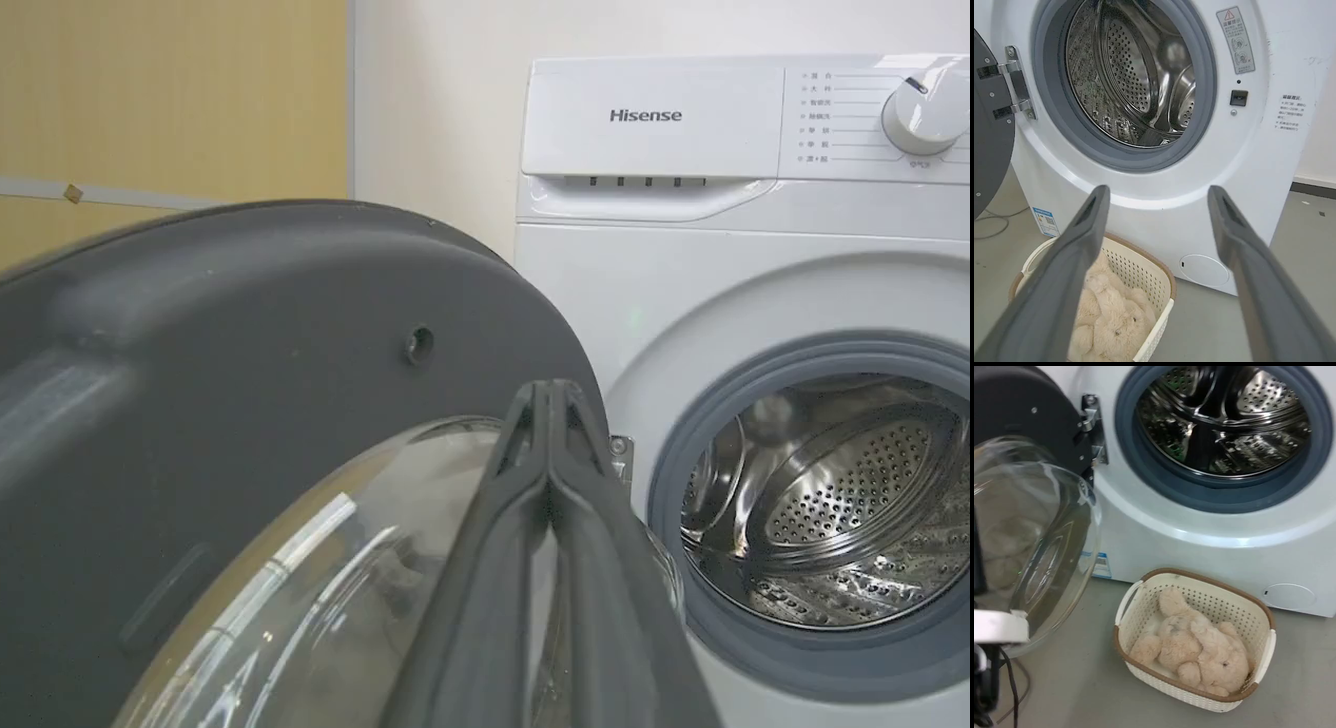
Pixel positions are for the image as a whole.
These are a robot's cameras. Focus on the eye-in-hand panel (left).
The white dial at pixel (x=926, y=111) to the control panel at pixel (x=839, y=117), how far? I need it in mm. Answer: approximately 58 millimeters
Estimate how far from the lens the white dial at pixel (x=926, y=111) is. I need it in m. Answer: approximately 0.353 meters
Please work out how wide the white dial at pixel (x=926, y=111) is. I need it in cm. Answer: approximately 6.4 centimeters
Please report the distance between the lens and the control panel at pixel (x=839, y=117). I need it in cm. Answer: approximately 37.6 centimeters
